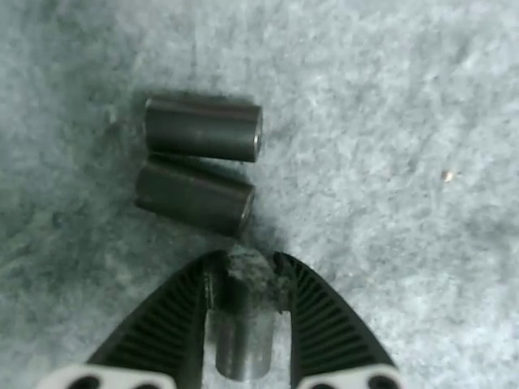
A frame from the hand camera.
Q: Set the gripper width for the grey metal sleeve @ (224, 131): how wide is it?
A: 0.016 m.
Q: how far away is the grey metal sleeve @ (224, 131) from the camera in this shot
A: 0.105 m.
